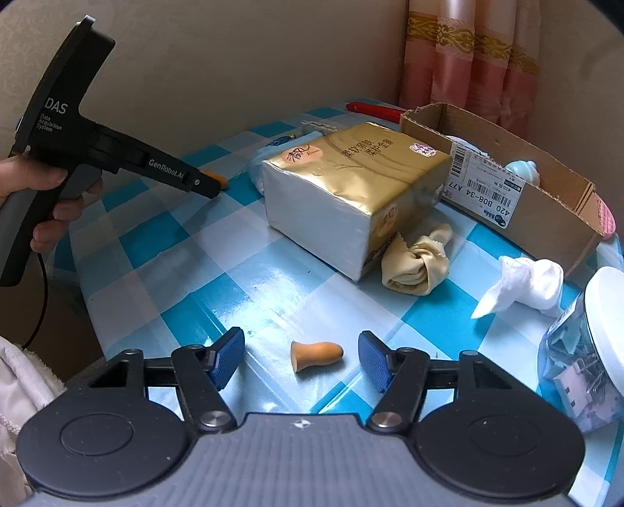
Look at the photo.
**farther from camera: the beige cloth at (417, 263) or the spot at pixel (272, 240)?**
spot at pixel (272, 240)

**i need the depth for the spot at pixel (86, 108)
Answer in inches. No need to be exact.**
8

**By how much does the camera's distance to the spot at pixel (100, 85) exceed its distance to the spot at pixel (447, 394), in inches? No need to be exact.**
3

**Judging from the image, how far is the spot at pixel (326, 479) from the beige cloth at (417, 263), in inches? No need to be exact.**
6

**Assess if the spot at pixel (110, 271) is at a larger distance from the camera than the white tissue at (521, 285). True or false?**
true

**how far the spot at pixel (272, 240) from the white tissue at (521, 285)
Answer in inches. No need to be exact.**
7

